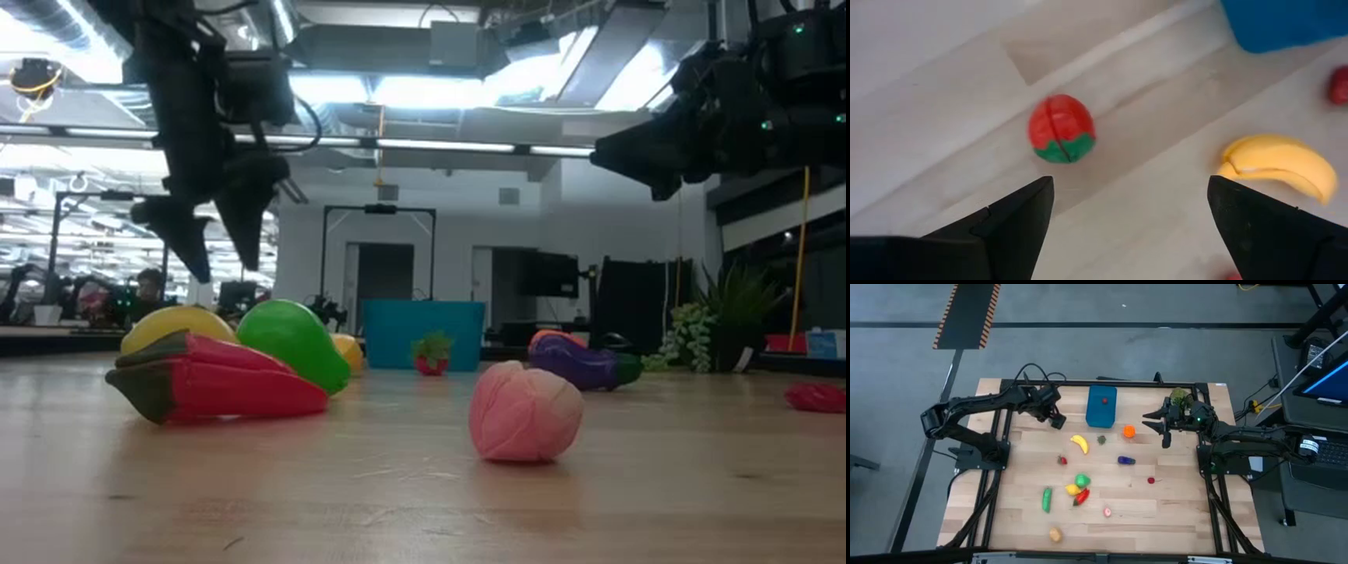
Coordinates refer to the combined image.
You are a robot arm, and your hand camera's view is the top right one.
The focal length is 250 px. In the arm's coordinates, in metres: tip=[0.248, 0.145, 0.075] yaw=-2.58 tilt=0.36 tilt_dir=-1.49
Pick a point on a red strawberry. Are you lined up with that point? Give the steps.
Red strawberry: at (1061, 129)
Where the gripper would land: (1099, 166)
Error right in the picture ≈ -0.026 m
Error up in the picture ≈ 0.026 m
Picture right, in the arm's axes = (cos(yaw), sin(yaw)) = (cos(-2.58), sin(-2.58)) = (-0.846, -0.533)
Picture up, in the arm's axes = (-sin(yaw), cos(yaw)) = (0.533, -0.846)
Move = error right * picture right + error up * picture up = -0.026 * (-0.846, -0.533) + 0.026 * (0.533, -0.846) = (0.036, -0.008) m
Goal = tip + move = (0.248, 0.145) + (0.036, -0.008) = (0.284, 0.137) m
Distance to move = sqrt(0.036^2 + (-0.008)^2) = 0.037 m
Lined up (within 0.02 m)? 0.037 >= 0.02, so no
